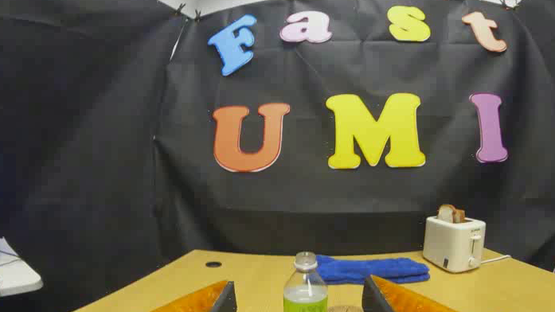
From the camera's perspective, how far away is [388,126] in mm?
783

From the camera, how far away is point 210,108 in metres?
0.969

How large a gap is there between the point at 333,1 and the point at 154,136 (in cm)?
104.3

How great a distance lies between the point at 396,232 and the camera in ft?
2.366

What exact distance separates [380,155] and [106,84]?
1034mm

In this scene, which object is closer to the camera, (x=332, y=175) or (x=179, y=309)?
(x=179, y=309)

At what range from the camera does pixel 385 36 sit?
864mm

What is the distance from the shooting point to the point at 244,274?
1.993 ft

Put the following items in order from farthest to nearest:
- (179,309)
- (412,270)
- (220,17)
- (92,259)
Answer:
(220,17), (92,259), (412,270), (179,309)

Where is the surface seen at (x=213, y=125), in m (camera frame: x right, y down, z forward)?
(-0.246, -0.135, 0.945)

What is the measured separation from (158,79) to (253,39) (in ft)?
1.535

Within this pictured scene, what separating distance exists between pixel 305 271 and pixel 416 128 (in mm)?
713

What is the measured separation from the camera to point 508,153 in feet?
2.095

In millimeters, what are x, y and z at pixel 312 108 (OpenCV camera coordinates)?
(119, -187, 860)

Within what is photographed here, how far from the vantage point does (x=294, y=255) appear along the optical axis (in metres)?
0.778

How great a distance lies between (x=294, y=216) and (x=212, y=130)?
0.469 m

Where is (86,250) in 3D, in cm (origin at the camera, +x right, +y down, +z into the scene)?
(-63.5, 32.5, 60.4)

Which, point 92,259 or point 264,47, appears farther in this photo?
point 264,47

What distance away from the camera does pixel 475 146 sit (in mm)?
695

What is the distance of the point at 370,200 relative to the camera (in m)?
0.751

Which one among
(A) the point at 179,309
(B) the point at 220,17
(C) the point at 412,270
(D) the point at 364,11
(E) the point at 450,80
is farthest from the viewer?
(B) the point at 220,17

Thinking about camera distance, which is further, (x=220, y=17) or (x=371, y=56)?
(x=220, y=17)

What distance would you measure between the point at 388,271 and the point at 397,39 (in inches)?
37.37
